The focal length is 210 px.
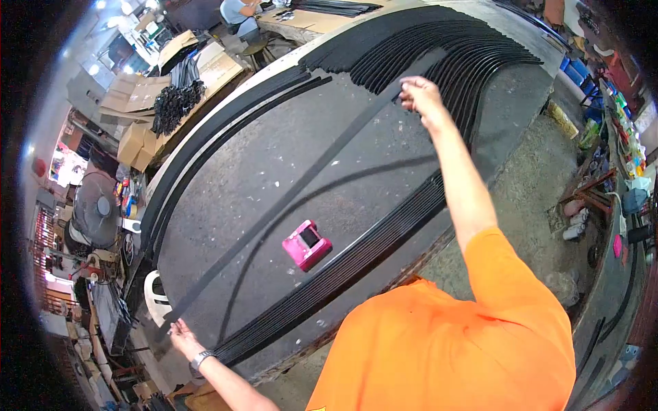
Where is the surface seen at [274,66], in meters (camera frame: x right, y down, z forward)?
(-0.406, -0.803, 0.908)

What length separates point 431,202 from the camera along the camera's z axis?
561 mm

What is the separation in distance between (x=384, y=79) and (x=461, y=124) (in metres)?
0.36

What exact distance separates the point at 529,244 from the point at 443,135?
5.242 ft

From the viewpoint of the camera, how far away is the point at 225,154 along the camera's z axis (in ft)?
2.51

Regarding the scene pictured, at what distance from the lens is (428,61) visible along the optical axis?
2.314 ft

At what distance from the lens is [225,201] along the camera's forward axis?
0.70 m

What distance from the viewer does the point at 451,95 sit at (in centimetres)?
65.1

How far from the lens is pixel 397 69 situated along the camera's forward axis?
2.352ft

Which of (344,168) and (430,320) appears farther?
(344,168)

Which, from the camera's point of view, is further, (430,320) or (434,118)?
(434,118)

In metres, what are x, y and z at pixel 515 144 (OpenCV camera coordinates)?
(0.637, -0.258, 0.588)

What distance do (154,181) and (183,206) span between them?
392 millimetres

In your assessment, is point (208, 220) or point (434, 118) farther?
point (208, 220)

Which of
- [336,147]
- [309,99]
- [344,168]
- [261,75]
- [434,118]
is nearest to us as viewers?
[434,118]

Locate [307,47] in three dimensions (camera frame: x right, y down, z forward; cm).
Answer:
(-23.8, -96.3, 94.2)

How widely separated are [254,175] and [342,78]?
0.55m

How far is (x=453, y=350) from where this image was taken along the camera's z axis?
181 millimetres

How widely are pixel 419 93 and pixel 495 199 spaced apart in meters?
1.39

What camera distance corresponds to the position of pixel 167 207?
736 millimetres

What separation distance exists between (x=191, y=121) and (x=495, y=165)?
163.6 cm

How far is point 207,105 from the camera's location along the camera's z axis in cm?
101.9

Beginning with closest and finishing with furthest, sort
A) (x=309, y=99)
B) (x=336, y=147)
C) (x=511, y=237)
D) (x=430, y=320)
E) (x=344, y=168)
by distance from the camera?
(x=430, y=320) < (x=336, y=147) < (x=344, y=168) < (x=309, y=99) < (x=511, y=237)
